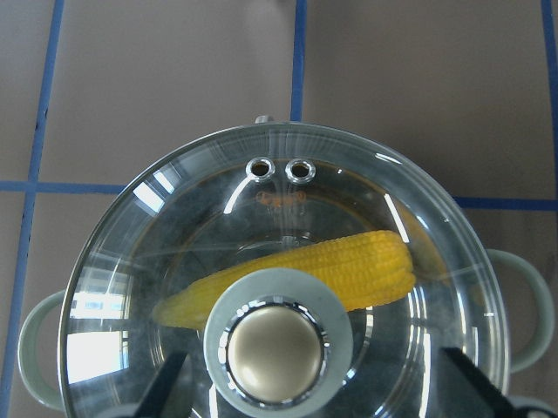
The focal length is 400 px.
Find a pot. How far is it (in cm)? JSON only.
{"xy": [204, 193], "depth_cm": 26.2}
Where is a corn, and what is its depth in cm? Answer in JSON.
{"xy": [367, 267], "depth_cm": 25.9}
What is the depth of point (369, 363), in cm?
29.2
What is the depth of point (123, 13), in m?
0.40
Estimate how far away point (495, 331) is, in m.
0.22
